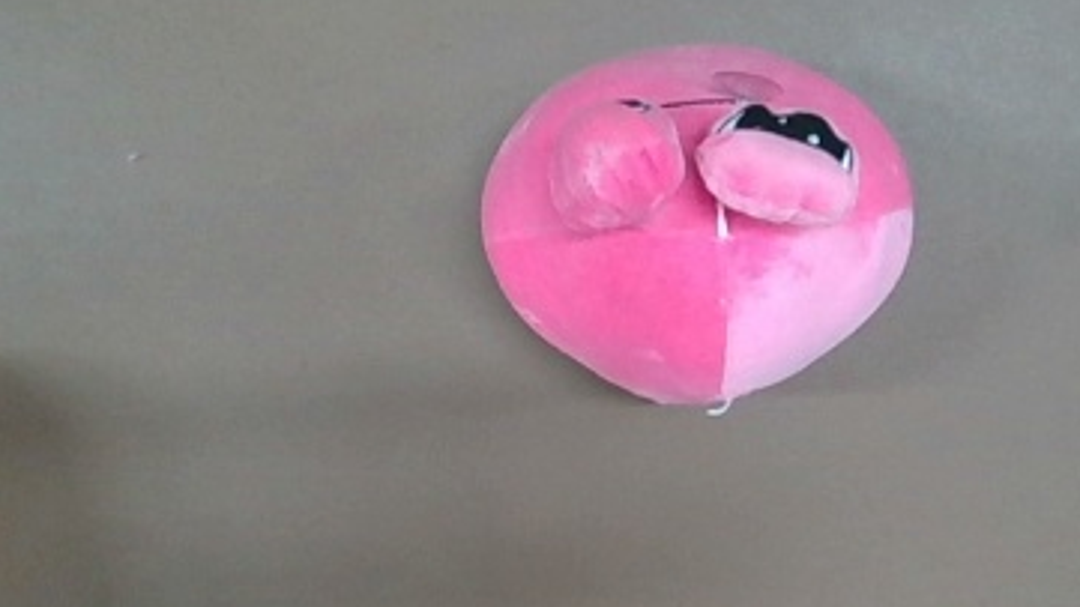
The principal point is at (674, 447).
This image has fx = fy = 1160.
(1) If the camera's axes are x right, y down, z forward, what are the coordinates of the toy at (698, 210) relative to the camera, in inches?
Solution: 0.4, -3.4, 16.8
